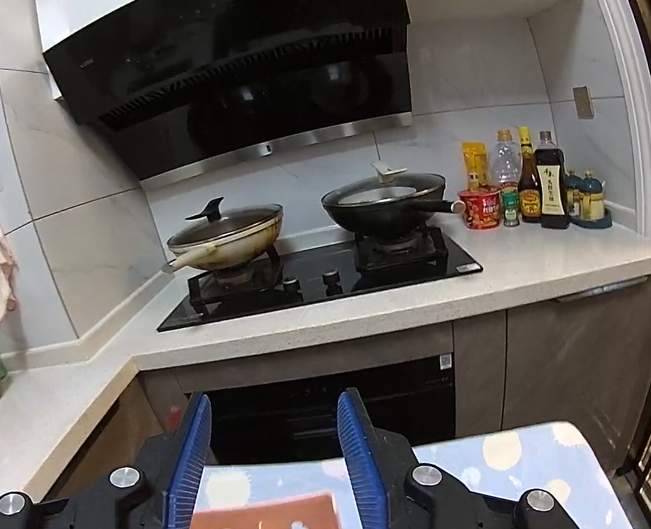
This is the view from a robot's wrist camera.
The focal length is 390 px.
> What distance separates pixel (511, 381) from the camera? Measure in m. Tell me briefly.
0.770m, roughly.
> Of pixel (346, 18) and pixel (203, 515), is the latter farther from the camera? (Y/N)
N
> Compute the depth of pixel (72, 23) in camera coordinates. Measure in m. Tell me briefly.
Somewhere near 0.708m.
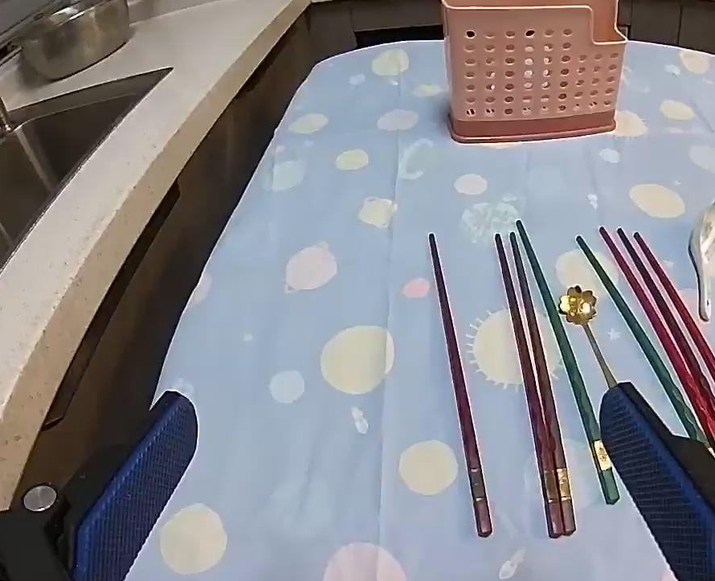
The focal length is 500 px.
> What distance separates pixel (528, 228) from the camera? Measure in m. Tell me briefly.
0.388m, roughly.
> Of pixel (421, 186) and pixel (364, 480), is the latter farther from the camera? (Y/N)
N
> Compute the depth of pixel (644, 81) in camera coordinates. Measure in m. Tell me briefly.
Somewhere near 0.525m.
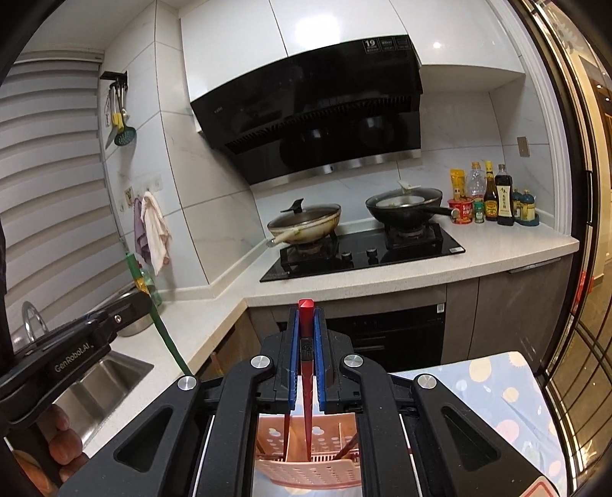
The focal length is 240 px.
> What distance separates pixel (443, 123) from the camera? Measure in m. Tell me briefly.
0.912m, roughly.
> Of pixel (122, 289) and pixel (218, 86), is the latter farther from the camera? (Y/N)
N
> Compute the depth of pixel (368, 235) in camera coordinates. Measure in m. Tell me briefly.
Somewhere near 1.073m.
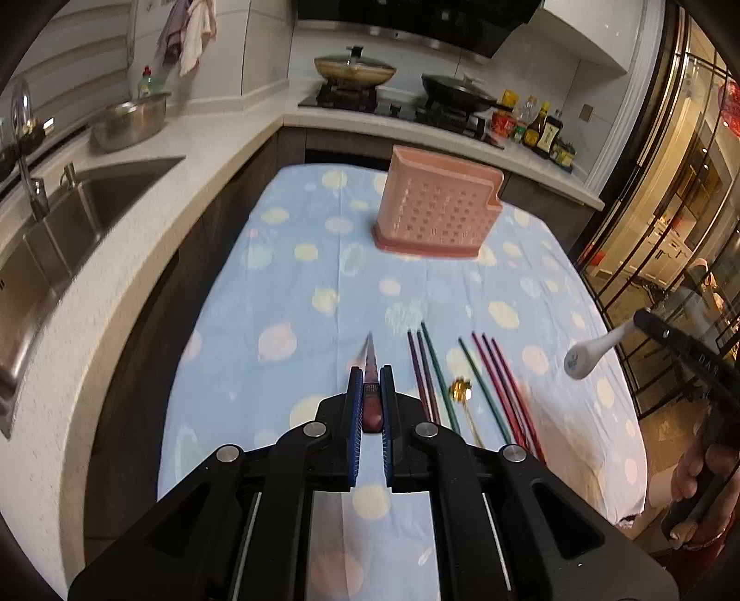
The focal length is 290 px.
> What distance separates pixel (247, 213) from the camera? Measure in m. Tell me briefly.
0.636m, roughly.
> Of pixel (192, 183) and pixel (141, 390), is the latter farther from the camera? (Y/N)
N
> Compute the depth of pixel (575, 484) in camera coordinates. Measure in m. Tell me briefly.
Somewhere near 0.228m.
